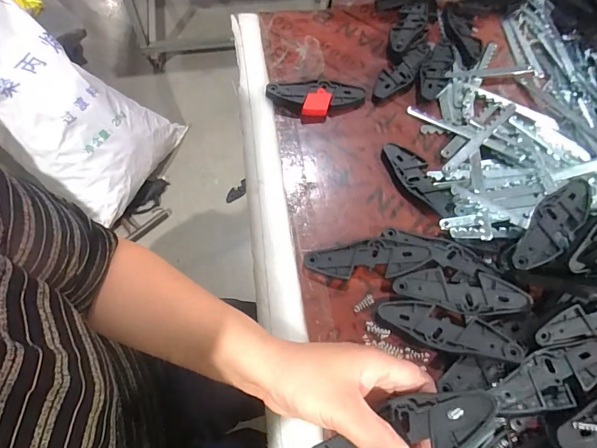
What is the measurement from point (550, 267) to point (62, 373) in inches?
16.56

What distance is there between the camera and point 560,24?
56.2cm

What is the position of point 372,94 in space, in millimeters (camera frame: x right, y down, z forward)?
(95, -168, 494)

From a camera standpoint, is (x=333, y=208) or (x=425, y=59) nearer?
(x=333, y=208)

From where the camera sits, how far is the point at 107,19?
5.268 feet

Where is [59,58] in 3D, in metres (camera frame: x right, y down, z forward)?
(-0.633, -0.438, 0.962)

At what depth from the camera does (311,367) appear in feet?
0.847

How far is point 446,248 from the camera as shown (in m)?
0.403

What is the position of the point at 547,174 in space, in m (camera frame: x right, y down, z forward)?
(0.274, -0.054, 0.434)

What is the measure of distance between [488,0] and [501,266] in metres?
0.415

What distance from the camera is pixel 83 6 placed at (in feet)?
5.495

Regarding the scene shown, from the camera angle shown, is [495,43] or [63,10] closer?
[495,43]

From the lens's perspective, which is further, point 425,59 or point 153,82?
point 153,82

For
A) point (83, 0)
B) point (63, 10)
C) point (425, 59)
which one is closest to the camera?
point (425, 59)

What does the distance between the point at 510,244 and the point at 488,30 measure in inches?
13.58

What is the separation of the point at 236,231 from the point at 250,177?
727 millimetres

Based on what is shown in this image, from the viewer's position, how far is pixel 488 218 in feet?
1.338

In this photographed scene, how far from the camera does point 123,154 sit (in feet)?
3.494

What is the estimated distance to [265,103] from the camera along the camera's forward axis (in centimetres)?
47.5

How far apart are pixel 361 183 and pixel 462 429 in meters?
0.268

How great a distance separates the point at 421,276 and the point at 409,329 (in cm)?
5.4

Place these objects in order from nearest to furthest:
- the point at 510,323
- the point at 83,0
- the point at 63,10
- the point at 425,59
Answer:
the point at 510,323
the point at 425,59
the point at 63,10
the point at 83,0

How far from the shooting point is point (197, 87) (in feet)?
4.680
